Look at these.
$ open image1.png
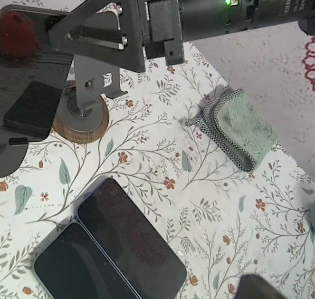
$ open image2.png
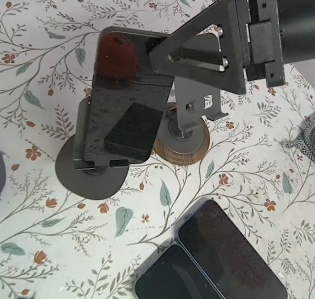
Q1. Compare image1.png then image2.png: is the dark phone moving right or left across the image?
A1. right

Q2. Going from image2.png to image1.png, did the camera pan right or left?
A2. right

